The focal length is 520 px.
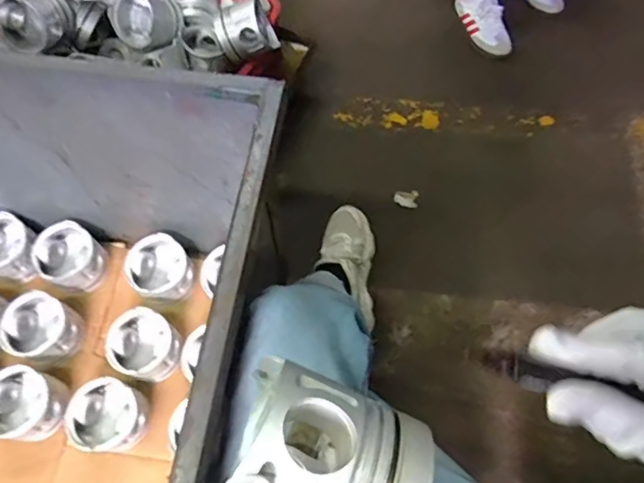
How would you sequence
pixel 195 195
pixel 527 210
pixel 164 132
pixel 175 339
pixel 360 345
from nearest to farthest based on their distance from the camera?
pixel 360 345 → pixel 164 132 → pixel 195 195 → pixel 175 339 → pixel 527 210

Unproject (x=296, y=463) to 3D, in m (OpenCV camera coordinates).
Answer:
(-0.011, 0.095, 0.223)

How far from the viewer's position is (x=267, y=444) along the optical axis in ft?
0.740

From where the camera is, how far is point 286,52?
1.192 m

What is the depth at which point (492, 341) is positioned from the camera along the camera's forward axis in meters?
1.078

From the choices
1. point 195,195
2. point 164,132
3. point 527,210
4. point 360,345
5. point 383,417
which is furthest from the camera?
point 527,210

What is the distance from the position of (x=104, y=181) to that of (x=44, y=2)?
1.261ft

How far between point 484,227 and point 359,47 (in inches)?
29.75

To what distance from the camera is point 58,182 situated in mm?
796

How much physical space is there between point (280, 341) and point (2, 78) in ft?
1.392

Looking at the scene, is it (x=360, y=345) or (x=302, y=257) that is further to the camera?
(x=302, y=257)

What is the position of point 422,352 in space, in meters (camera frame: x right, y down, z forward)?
(0.210, 0.233, 1.092)

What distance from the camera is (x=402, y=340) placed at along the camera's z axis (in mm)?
1098

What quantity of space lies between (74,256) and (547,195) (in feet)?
3.162

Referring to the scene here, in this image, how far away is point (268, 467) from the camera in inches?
8.71

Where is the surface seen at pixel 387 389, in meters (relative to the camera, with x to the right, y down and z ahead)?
(0.134, 0.302, 1.068)

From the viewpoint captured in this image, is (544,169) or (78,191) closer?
(78,191)

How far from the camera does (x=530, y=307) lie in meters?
1.059

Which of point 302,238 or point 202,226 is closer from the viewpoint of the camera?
point 202,226

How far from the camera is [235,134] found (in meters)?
0.599

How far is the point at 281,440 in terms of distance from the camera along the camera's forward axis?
22.7 cm

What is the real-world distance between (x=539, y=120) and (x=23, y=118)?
3.522 feet

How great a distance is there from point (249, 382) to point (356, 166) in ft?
2.667
